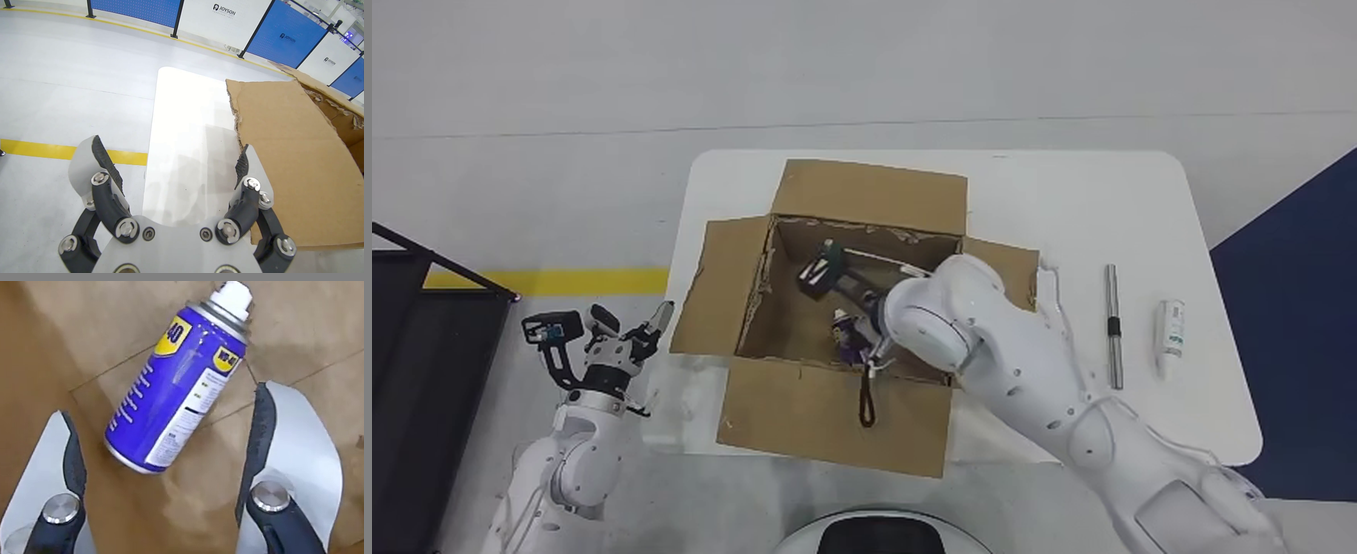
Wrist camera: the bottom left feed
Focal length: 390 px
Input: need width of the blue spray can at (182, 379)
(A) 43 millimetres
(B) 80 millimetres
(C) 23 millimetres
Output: (A)
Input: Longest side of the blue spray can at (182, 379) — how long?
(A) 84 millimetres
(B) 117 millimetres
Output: (B)
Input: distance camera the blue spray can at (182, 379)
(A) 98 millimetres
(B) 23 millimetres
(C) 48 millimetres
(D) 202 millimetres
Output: (D)
